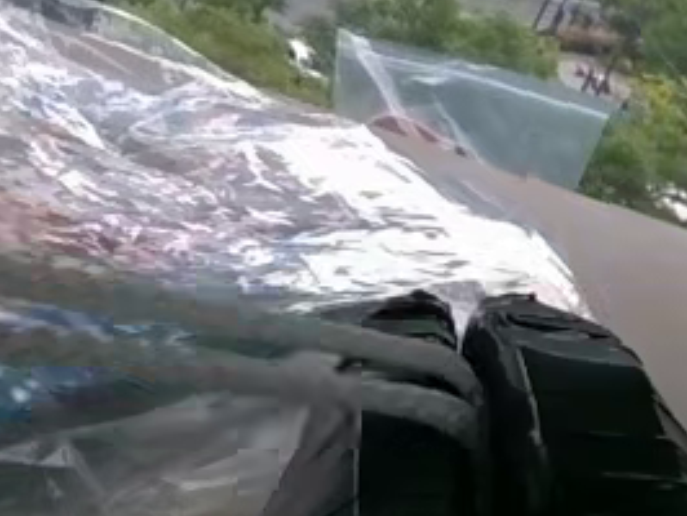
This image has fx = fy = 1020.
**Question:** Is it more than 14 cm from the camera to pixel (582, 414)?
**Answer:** No.

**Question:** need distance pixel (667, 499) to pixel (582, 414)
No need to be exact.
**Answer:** Around 1 cm.

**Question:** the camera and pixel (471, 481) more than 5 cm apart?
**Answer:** Yes.

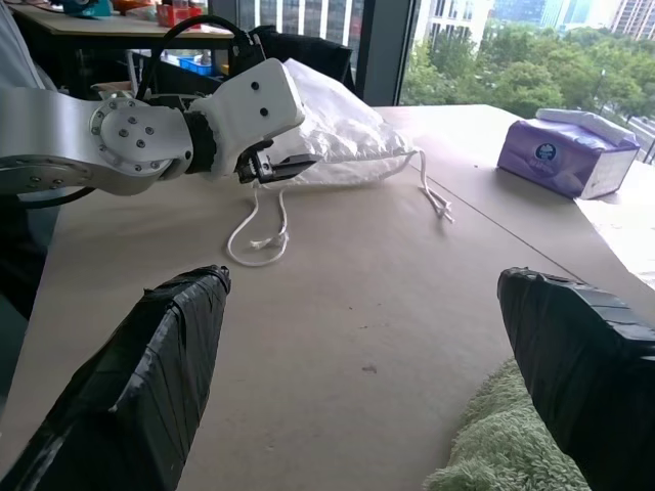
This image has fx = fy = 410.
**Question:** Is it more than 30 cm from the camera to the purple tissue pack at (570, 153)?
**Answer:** Yes.

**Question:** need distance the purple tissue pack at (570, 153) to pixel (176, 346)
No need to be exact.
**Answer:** Around 49 cm.

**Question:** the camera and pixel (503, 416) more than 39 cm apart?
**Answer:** No.

